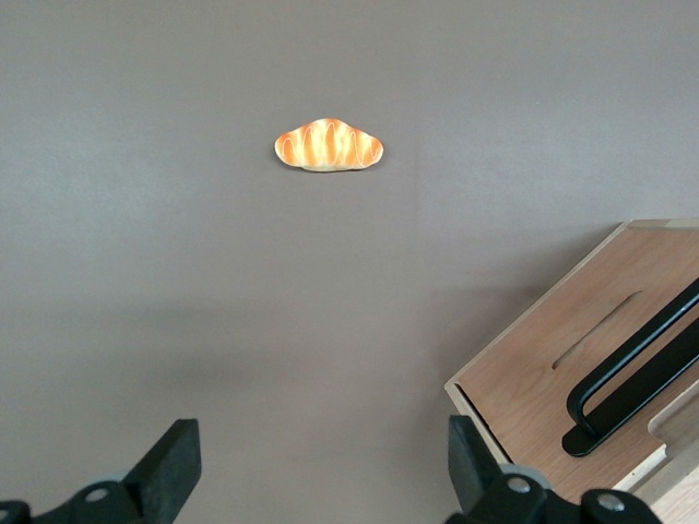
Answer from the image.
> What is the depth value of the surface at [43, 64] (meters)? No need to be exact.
0.52 m
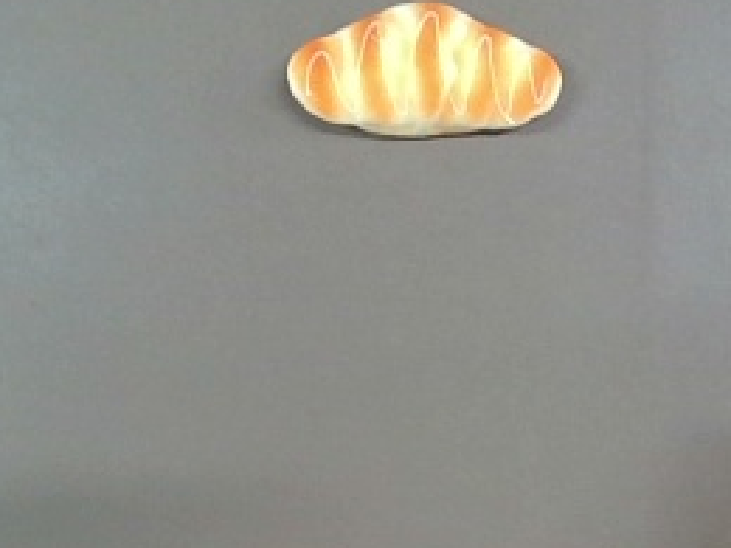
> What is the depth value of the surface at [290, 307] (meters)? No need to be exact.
0.56 m
